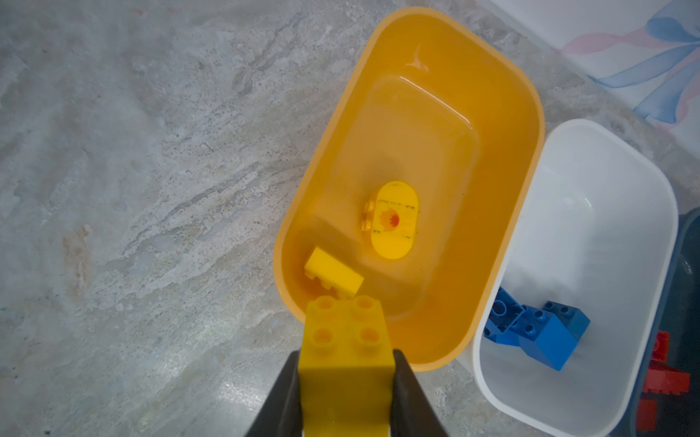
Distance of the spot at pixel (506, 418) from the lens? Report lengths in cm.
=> The spot at pixel (506, 418) sits about 26.6 cm away.
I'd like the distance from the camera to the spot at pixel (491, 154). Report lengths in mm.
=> Roughly 245 mm from the viewpoint.
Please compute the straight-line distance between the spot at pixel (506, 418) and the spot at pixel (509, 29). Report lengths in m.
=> Close to 0.409 m.
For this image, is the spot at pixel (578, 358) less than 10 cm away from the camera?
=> no
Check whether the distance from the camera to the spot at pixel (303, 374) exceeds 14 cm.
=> no
